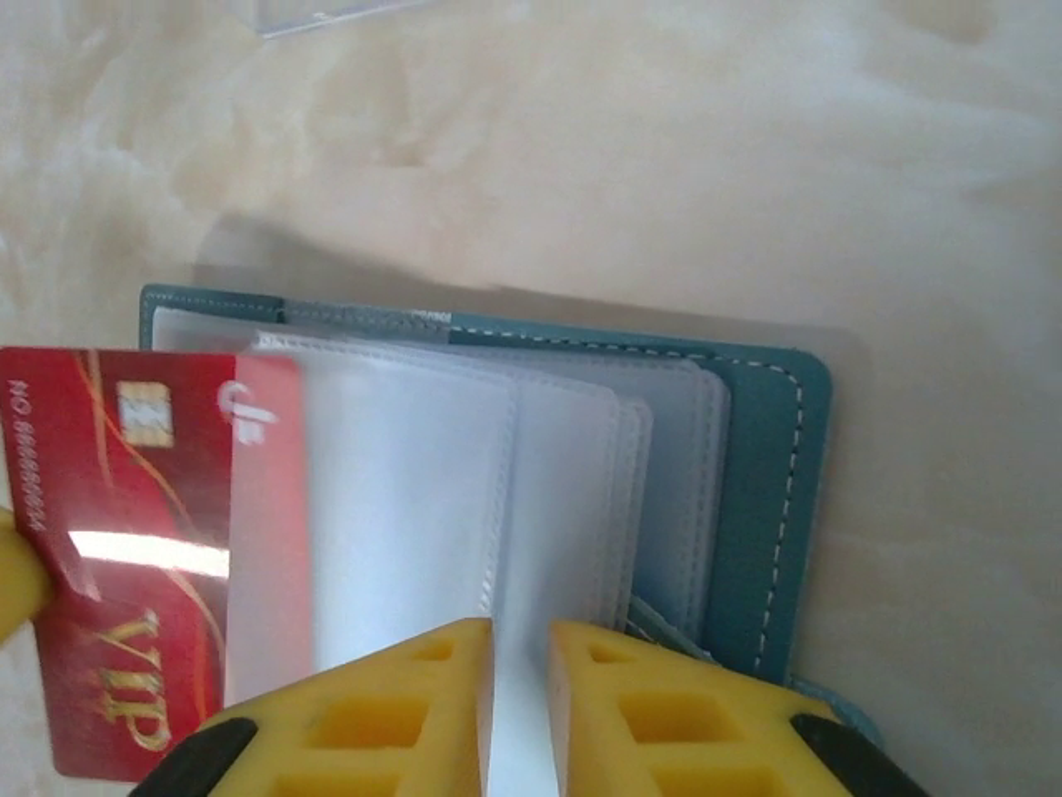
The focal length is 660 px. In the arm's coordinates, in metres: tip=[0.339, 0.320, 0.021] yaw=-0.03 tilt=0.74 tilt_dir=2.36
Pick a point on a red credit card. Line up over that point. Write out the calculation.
Red credit card: at (123, 440)
Where the gripper would land: (545, 647)
Error right in the image ≈ -0.069 m
Error up in the image ≈ 0.030 m
Image right, in the arm's axes = (cos(yaw), sin(yaw)) = (cos(-0.03), sin(-0.03)) = (1.000, -0.030)
Image up, in the arm's axes = (-sin(yaw), cos(yaw)) = (0.030, 1.000)
Move = error right × image right + error up × image up = -0.069 × (1.000, -0.030) + 0.030 × (0.030, 1.000) = (-0.068, 0.032) m
Target = tip + move = (0.339, 0.320) + (-0.068, 0.032) = (0.271, 0.352) m
Length of the move = √((-0.068)² + 0.032²) = 0.075 m
Already lined up (within 0.02 m)? 0.075 ≥ 0.02, so no
